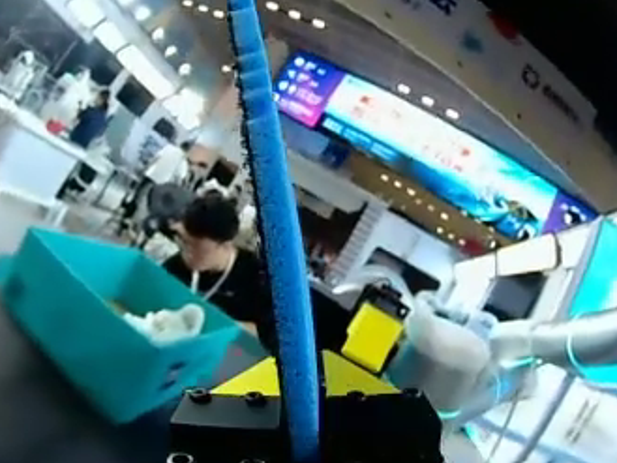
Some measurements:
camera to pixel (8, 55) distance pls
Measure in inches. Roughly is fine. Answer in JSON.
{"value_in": 162}
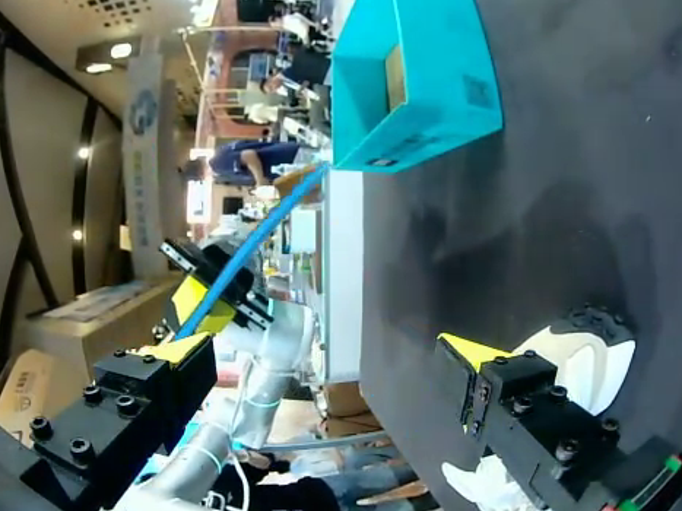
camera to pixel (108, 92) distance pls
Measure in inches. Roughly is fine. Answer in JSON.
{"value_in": 180}
